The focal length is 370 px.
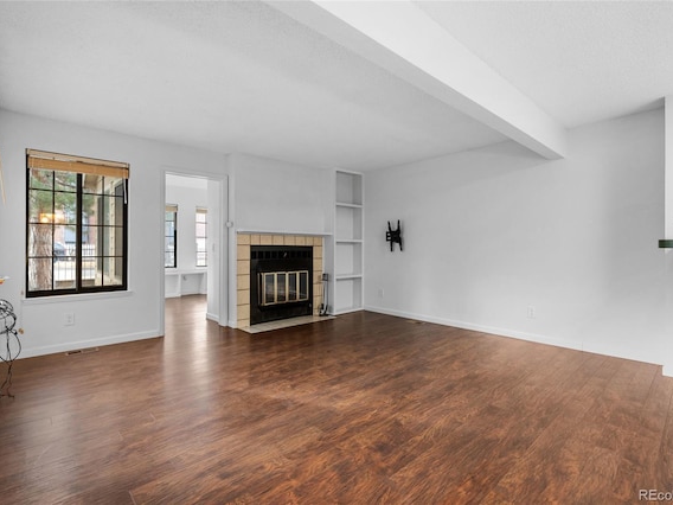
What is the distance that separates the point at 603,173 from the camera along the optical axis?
12.5 ft

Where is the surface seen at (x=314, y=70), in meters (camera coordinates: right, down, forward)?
(-0.16, -1.34, 2.72)

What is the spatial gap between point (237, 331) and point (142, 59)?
131 inches

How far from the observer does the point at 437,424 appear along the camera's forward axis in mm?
2346

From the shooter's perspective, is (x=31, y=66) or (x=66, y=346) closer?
(x=31, y=66)

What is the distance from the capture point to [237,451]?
6.70 ft

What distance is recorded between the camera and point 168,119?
3.76 m

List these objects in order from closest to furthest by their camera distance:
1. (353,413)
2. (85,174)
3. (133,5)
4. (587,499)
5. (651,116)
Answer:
(587,499) < (133,5) < (353,413) < (651,116) < (85,174)

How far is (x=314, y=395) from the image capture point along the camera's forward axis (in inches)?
110

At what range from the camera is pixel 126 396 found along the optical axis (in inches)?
109

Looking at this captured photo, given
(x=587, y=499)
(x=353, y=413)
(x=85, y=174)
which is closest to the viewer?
(x=587, y=499)

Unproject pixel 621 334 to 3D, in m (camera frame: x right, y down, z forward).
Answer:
(2.88, 0.83, 3.74)

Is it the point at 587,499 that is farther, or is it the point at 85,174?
the point at 85,174

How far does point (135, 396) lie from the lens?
2764 millimetres

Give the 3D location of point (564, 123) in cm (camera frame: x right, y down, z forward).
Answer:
(240, -135, 389)

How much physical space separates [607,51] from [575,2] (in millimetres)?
696

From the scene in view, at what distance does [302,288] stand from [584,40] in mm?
4590

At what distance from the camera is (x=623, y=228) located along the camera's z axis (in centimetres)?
369

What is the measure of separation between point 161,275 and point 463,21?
412 centimetres

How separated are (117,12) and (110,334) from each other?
340 cm

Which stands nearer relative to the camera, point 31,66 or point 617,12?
point 617,12

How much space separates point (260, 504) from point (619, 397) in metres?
2.72

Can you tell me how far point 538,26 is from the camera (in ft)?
7.30
